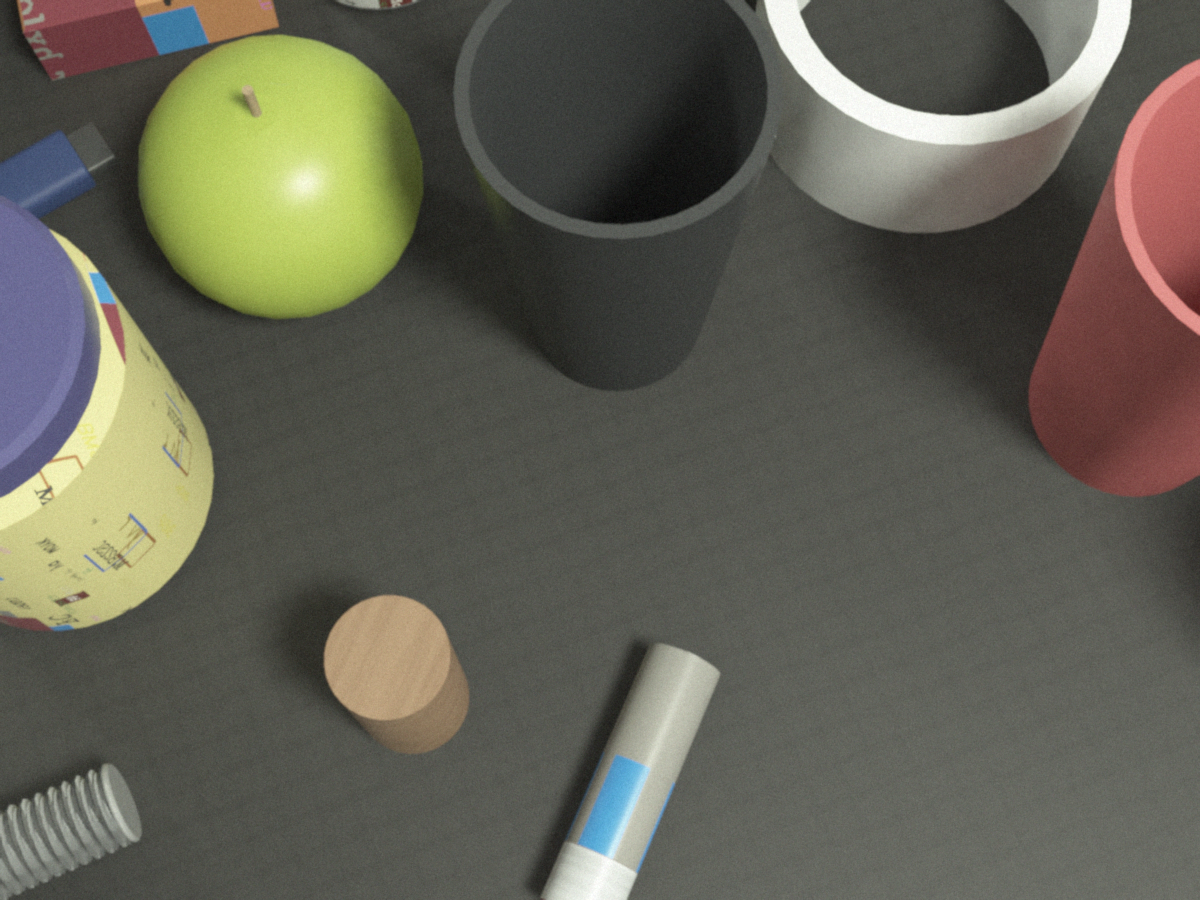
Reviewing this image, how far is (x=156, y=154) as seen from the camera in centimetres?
38.8

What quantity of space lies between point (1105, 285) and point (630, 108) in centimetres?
11.8

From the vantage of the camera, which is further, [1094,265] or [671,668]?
[671,668]

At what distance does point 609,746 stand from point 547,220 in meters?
0.13

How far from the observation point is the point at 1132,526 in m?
0.41

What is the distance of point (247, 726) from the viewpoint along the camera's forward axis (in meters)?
0.40

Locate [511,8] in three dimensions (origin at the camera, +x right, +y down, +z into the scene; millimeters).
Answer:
(-18, -90, 338)

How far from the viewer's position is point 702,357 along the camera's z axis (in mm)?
430

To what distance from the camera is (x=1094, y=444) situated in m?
0.39

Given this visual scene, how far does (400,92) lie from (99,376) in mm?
155

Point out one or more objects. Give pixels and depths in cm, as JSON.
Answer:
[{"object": "plug", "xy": [55, 169], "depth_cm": 43.7}]

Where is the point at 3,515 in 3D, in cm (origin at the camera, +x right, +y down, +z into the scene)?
(-11.8, 1.3, 32.7)

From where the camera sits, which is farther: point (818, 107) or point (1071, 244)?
point (1071, 244)

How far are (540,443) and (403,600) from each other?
7.8cm

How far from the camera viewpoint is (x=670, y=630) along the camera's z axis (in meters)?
0.41

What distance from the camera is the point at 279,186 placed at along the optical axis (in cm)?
37.9

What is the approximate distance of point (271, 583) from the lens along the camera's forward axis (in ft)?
1.35
